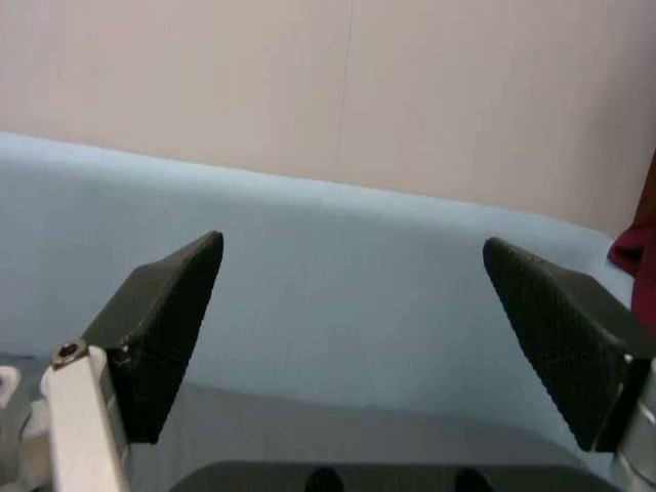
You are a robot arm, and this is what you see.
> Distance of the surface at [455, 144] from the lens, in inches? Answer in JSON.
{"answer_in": 33.3}
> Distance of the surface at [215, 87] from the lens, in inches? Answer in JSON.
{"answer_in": 31.4}
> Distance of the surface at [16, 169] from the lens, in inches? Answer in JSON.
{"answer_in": 29.2}
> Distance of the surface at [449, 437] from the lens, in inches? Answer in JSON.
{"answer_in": 32.2}
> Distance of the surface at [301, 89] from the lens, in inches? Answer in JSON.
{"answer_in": 31.7}
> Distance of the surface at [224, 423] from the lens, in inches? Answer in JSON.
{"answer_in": 29.4}
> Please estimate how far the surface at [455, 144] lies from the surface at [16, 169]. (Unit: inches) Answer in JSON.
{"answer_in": 41.0}
